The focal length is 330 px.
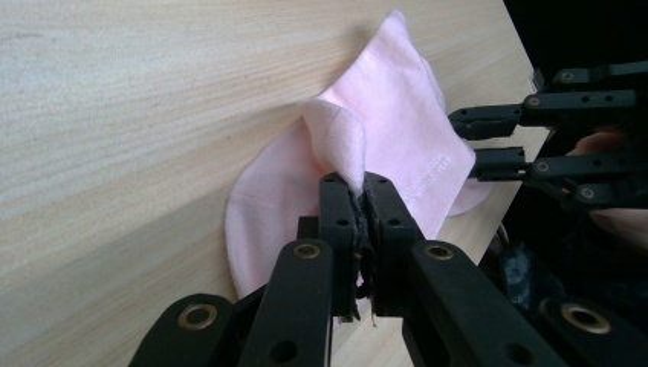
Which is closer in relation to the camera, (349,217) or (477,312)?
(477,312)

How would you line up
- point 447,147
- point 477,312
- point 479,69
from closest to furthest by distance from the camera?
1. point 477,312
2. point 447,147
3. point 479,69

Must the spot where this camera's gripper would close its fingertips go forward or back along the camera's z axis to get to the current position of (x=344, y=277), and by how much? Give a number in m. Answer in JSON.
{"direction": "back", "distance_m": 0.033}

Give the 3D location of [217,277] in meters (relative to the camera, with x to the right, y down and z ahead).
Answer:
(-0.035, 0.030, 0.108)

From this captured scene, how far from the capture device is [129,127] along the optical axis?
0.102 meters

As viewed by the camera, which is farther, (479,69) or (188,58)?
(479,69)

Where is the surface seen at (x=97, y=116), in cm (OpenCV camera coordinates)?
(-6.7, -2.0, 9.7)

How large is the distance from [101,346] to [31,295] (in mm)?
21

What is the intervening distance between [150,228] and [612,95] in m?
0.224

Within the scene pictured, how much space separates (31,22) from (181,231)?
7.2 cm

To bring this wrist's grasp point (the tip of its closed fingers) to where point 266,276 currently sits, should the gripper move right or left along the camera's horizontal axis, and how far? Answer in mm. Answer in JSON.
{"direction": "left", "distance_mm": 26}

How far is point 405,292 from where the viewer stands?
7.9cm

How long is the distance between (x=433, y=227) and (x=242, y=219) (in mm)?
83

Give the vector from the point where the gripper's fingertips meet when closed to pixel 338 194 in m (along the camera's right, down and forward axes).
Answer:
(-0.005, -0.004, -0.017)

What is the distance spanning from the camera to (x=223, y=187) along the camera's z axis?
11.7 cm

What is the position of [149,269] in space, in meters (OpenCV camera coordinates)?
(-0.051, 0.025, 0.096)

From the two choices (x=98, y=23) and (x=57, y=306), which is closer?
(x=57, y=306)

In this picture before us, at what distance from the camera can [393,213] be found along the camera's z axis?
0.086 metres

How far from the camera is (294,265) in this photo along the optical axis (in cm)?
6.7

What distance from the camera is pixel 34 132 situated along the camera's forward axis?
87mm

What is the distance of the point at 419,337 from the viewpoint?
0.231 feet

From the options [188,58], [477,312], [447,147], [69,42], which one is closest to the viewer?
[477,312]

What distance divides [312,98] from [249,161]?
0.041m

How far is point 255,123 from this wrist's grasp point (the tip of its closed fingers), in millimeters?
52

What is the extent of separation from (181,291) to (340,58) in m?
0.135

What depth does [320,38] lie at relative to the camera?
0.557 ft

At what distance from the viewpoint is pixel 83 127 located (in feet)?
0.309
